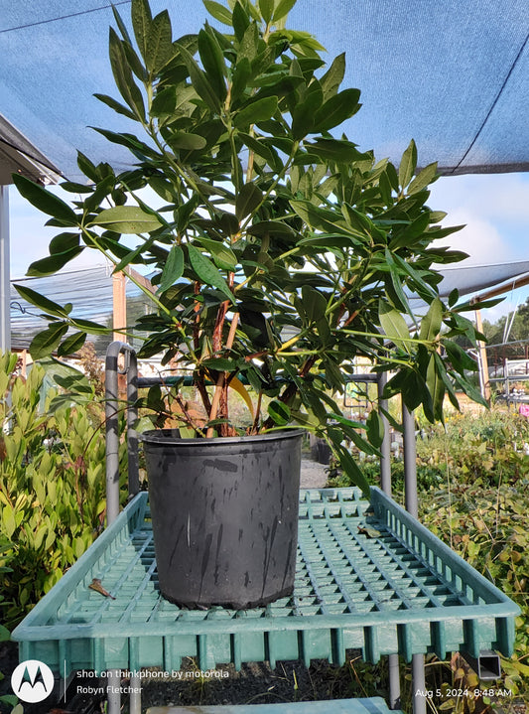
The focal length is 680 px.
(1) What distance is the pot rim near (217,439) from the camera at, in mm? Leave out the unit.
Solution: 1030
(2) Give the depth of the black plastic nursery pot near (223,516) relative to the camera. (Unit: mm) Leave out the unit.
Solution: 1047
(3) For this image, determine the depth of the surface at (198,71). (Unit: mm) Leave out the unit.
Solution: 873
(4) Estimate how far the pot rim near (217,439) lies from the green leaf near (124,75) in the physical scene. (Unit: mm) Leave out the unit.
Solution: 534
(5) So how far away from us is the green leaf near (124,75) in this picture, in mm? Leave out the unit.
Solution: 925
